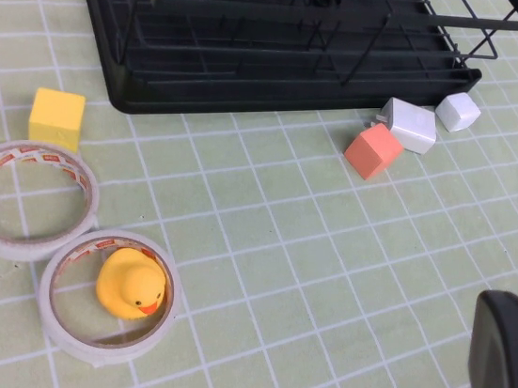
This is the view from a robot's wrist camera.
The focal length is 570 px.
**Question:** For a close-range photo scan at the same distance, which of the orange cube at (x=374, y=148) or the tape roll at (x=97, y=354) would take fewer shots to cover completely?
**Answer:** the orange cube

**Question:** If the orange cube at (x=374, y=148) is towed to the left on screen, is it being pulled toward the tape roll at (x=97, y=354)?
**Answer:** yes

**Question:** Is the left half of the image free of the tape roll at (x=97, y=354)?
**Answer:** no

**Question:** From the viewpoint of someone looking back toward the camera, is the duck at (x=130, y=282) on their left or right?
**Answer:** right

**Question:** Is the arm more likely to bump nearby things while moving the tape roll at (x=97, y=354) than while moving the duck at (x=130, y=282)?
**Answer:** yes

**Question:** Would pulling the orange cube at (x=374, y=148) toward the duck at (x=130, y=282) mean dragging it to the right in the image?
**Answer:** no

